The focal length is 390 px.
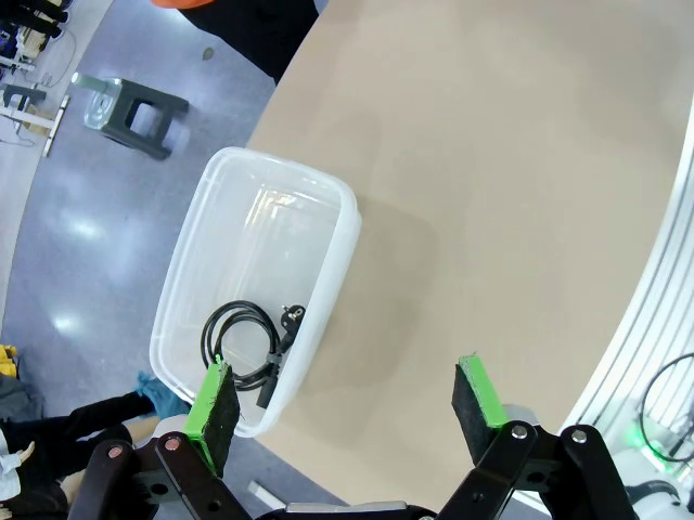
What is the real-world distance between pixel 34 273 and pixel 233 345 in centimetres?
277.2

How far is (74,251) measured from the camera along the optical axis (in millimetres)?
2089

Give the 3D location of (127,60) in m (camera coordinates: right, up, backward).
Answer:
(-1.420, 1.347, -2.031)

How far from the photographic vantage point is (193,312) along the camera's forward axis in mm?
542

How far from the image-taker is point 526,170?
456 millimetres

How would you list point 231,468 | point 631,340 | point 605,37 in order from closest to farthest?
point 605,37 → point 631,340 → point 231,468

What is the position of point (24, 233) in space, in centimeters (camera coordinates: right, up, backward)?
(-256.4, 26.8, -238.4)

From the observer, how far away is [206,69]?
1.776 m

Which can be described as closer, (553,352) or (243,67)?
(553,352)

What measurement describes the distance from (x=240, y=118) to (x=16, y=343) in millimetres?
2704

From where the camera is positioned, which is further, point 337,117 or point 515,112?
point 337,117

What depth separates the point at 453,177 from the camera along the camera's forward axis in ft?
1.598

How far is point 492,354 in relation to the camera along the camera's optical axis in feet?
1.516

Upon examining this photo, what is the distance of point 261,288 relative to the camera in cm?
56.2

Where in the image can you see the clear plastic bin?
(335,243)

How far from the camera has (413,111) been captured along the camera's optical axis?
1.665ft

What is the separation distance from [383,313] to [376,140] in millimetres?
237

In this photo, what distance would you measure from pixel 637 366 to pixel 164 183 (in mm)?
2006
